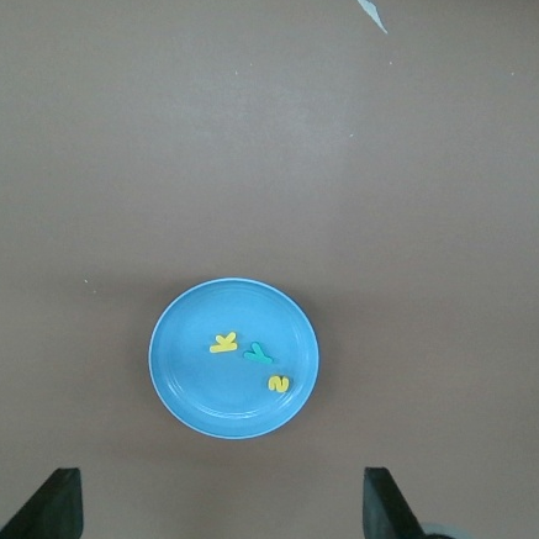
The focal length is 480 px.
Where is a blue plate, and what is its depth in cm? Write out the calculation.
Pixel: (213, 385)
Endpoints: (149, 358), (317, 358)
Size in pixels = 317 - 149 = 168 px
Physical size ≈ 19.6 cm
Distance = focal length × physical size / size in pixels = 480 × 19.6 / 168 = 56.0 cm
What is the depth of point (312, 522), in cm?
63.3
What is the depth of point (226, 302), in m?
0.560
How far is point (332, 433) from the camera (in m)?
0.606
